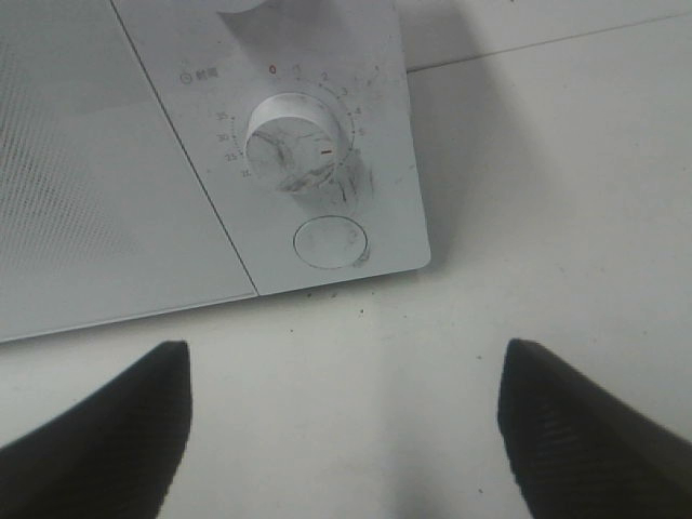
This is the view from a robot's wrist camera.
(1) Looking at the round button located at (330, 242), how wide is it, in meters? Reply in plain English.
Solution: The breadth of the round button located at (330, 242) is about 0.035 meters.
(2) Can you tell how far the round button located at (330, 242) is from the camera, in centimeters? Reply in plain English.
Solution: The round button located at (330, 242) has a depth from the camera of 26.2 centimeters.
